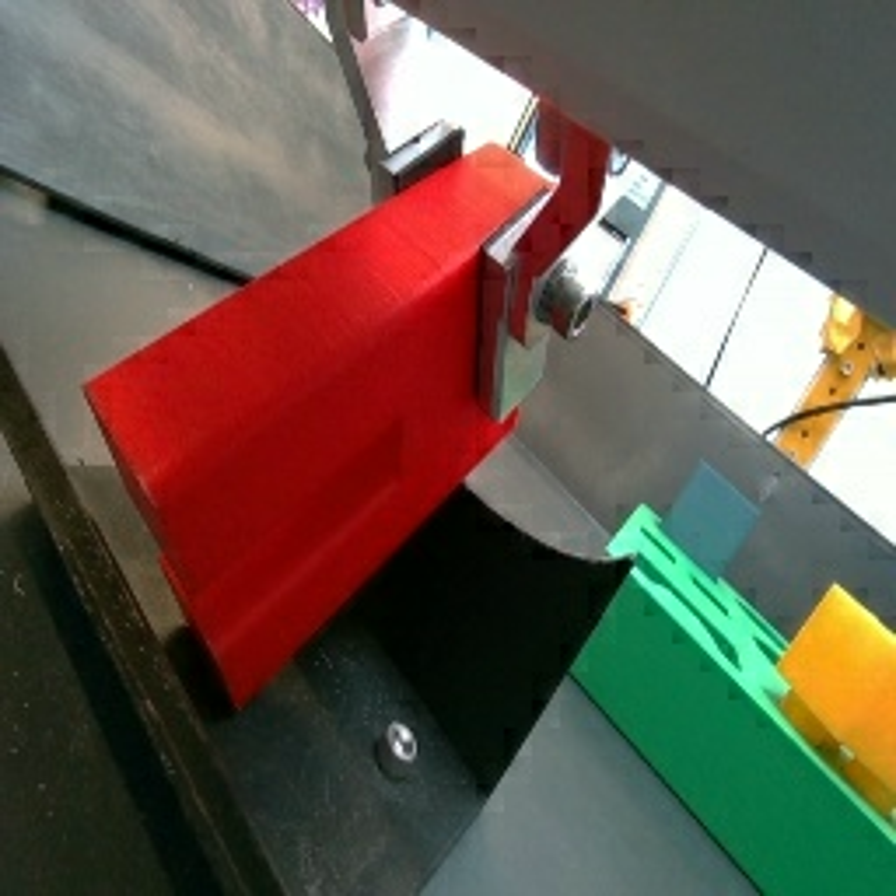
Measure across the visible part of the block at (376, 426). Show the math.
Physical size ~ 6.4 cm
Edge pixels: (280, 268), (430, 513)
Size in the image = sqrt((430 - 280)**2 + (513 - 268)**2) = 287 px
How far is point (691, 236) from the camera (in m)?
0.670
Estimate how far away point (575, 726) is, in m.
0.239
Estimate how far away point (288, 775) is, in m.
0.123
